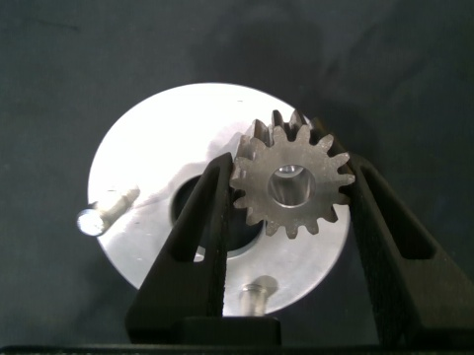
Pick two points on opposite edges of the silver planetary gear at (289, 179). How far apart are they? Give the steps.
Actual span: about 3.8 cm
Edge pixels: (240, 144), (334, 211)
Span in pixels = sqrt((334 - 240)^2 + (211 - 144)^2) = 115 px
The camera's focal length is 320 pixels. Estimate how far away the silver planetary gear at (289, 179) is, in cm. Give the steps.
Depth = focal length * actual span / span in pixels = 320 * 3.8 / 115 = 10.6 cm
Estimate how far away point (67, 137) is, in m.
0.166
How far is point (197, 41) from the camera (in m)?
0.147
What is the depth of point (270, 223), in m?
0.108
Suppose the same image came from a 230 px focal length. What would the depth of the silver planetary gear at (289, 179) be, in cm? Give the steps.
Depth = focal length * actual span / span in pixels = 230 * 3.8 / 115 = 7.6 cm
